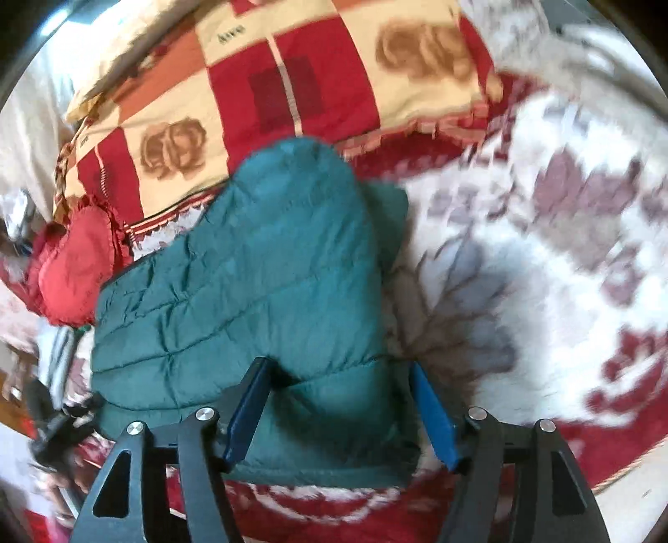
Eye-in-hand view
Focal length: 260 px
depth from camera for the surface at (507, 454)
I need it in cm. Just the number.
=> 5.7
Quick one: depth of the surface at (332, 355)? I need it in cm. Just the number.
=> 10.8
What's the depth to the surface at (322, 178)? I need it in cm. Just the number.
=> 15.4
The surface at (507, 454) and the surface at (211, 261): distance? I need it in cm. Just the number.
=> 20.9
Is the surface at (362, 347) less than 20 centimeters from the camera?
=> yes
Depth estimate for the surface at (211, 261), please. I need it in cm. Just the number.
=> 18.0
